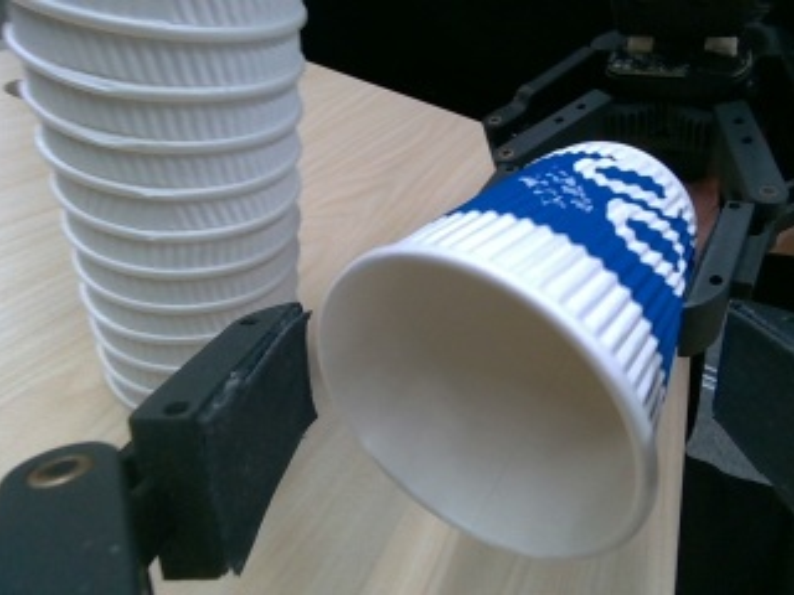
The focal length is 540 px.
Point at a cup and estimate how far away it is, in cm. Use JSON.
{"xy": [428, 355], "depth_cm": 11.8}
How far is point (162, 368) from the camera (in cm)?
19.5
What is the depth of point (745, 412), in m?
0.078
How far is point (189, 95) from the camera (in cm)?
13.9
